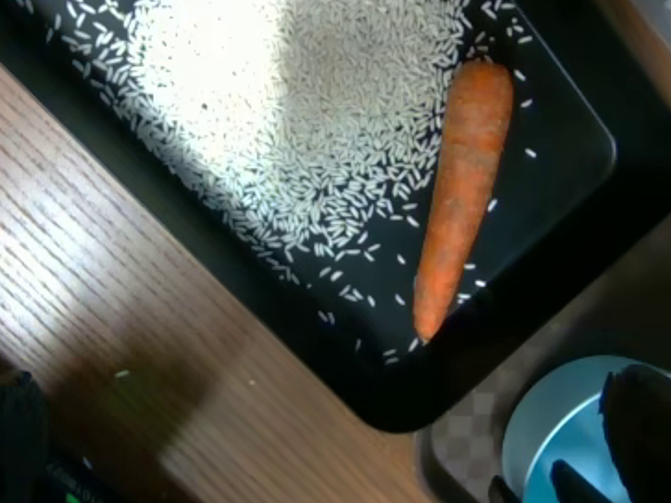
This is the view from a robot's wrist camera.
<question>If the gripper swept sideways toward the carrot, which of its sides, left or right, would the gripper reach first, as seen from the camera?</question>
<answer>left</answer>
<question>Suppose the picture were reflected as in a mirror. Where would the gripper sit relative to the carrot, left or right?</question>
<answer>right</answer>
